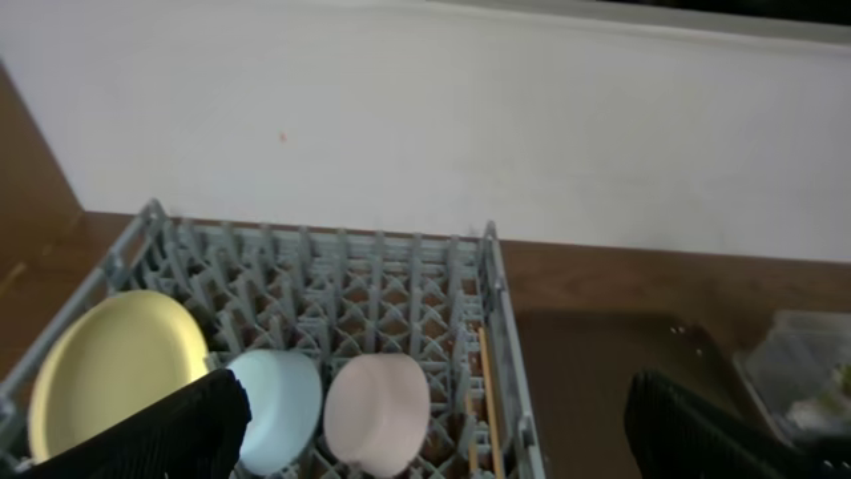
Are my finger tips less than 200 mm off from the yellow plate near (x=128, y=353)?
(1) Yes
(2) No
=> (2) No
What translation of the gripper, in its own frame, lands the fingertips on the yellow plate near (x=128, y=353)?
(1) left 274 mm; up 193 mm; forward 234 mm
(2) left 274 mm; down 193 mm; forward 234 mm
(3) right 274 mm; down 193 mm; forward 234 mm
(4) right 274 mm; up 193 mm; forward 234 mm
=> (2) left 274 mm; down 193 mm; forward 234 mm
